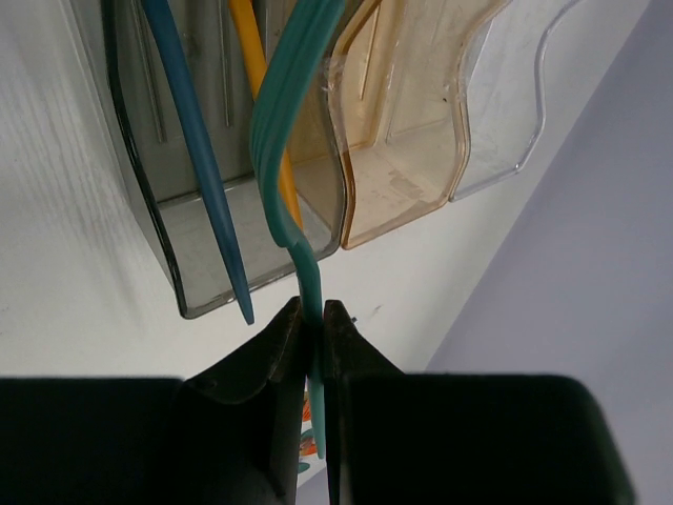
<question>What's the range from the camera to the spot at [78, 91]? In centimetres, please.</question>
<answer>Maybe 14.6 centimetres.</answer>
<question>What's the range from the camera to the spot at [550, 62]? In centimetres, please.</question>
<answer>Maybe 34.3 centimetres.</answer>
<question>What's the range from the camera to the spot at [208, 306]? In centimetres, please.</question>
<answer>Maybe 16.8 centimetres.</answer>
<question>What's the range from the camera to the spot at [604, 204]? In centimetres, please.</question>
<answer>Maybe 49.9 centimetres.</answer>
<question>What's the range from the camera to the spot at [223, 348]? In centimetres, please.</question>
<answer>Maybe 32.1 centimetres.</answer>
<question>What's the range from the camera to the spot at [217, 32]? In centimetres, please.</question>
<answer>Maybe 16.0 centimetres.</answer>
